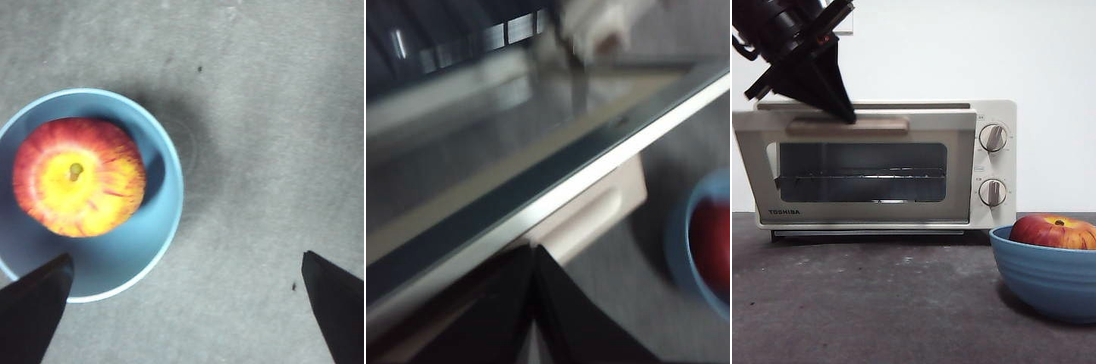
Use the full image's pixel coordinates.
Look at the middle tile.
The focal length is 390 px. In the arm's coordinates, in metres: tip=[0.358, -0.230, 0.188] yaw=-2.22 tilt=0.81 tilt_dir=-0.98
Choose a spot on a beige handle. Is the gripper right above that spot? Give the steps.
Beige handle: at (594, 212)
Where the gripper would land: (456, 293)
Offset right in the picture: about 0.028 m
Offset up in the picture: about 0.019 m
Picture right, in the arm's axes = (cos(yaw), sin(yaw)) = (cos(-2.22), sin(-2.22)) = (-0.605, -0.797)
Picture up, in the arm's axes = (-sin(yaw), cos(yaw)) = (0.797, -0.605)
Move = offset right * picture right + offset up * picture up = 0.028 * (-0.605, -0.797) + 0.019 * (0.797, -0.605) = (-0.002, -0.034) m
Target = tip + move = (0.358, -0.230) + (-0.002, -0.034) = (0.356, -0.264) m
Distance to move = sqrt((-0.002)^2 + (-0.034)^2) = 0.034 m
Lined up (within 0.02 m)? 0.034 >= 0.02, so no
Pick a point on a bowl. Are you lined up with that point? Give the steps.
Bowl: at (680, 257)
Where the gripper would land: (456, 293)
Offset right in the picture: about 0.176 m
Offset up in the picture: about 0.031 m
Picture right, in the arm's axes = (cos(yaw), sin(yaw)) = (cos(-2.22), sin(-2.22)) = (-0.605, -0.797)
Picture up, in the arm's axes = (-sin(yaw), cos(yaw)) = (0.797, -0.605)
Move = offset right * picture right + offset up * picture up = 0.176 * (-0.605, -0.797) + 0.031 * (0.797, -0.605) = (-0.082, -0.159) m
Target = tip + move = (0.358, -0.230) + (-0.082, -0.159) = (0.276, -0.389) m
Distance to move = sqrt((-0.082)^2 + (-0.159)^2) = 0.179 m
Lined up (within 0.02 m)? 0.179 >= 0.02, so no
